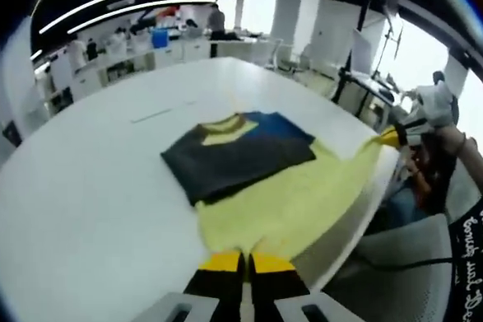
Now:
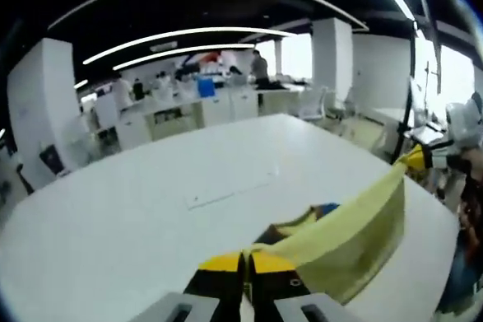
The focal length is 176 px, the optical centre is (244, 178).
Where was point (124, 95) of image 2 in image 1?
[78, 56]
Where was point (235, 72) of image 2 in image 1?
[191, 25]
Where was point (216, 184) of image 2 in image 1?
[157, 104]
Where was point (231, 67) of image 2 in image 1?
[188, 21]
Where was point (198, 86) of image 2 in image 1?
[152, 38]
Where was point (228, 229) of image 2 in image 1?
[162, 131]
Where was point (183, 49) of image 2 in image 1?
[140, 4]
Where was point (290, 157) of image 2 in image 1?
[224, 84]
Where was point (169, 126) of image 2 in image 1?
[122, 81]
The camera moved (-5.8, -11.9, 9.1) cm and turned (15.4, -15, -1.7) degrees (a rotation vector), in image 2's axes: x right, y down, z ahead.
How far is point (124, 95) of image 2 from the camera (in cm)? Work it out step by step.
In image 1: (78, 56)
Lens distortion: too large to triangulate
Estimated depth: about 296.1 cm
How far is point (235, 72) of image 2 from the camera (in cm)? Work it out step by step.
In image 1: (191, 25)
Lens distortion: too large to triangulate
Estimated depth: about 382.5 cm
